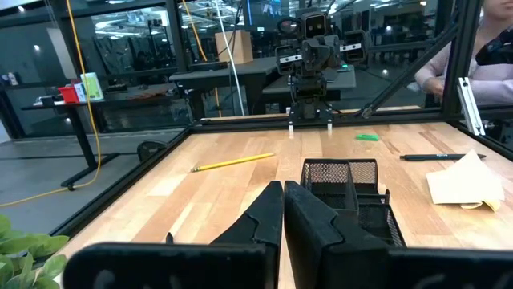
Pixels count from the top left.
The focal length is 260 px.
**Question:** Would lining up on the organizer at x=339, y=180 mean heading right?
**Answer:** yep

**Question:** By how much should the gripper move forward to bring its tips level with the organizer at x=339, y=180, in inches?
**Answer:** 7.8

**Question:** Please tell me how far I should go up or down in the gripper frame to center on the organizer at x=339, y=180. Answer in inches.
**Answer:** down by 3.7

